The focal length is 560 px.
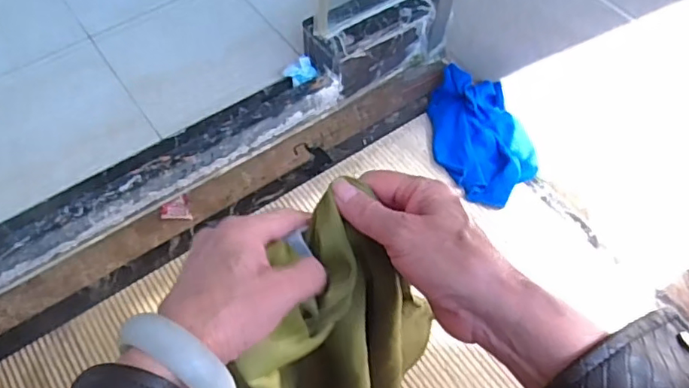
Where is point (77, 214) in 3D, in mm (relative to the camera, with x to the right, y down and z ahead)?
(-374, 29, 765)

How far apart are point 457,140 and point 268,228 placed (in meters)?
0.620

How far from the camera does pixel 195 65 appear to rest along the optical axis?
103.0cm

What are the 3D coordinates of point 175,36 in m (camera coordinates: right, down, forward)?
(-0.331, -0.309, 1.086)

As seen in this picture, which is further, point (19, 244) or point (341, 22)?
point (341, 22)

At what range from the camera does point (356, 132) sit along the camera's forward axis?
94.7cm

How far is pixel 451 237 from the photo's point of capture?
29.3cm

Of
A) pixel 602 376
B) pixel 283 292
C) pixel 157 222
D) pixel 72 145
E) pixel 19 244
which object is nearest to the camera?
pixel 602 376

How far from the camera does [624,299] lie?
80.6cm

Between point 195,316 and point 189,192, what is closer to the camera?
point 195,316

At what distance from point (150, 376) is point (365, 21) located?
79.2 cm

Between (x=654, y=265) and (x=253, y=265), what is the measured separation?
701 mm

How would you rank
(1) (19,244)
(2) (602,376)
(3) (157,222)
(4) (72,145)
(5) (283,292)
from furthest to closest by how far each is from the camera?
(4) (72,145), (3) (157,222), (1) (19,244), (5) (283,292), (2) (602,376)

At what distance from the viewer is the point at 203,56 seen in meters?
1.047

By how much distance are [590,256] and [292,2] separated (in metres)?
0.734

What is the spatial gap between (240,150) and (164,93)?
0.207 metres

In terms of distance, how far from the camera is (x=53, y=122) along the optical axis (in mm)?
943

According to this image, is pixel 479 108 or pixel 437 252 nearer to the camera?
pixel 437 252

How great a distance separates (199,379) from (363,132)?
724 mm

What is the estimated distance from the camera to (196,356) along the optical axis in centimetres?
25.6

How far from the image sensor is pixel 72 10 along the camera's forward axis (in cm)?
112.2

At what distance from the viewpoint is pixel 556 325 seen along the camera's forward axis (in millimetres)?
272

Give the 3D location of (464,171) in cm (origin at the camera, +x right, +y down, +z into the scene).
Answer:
(18.0, -3.4, 87.3)
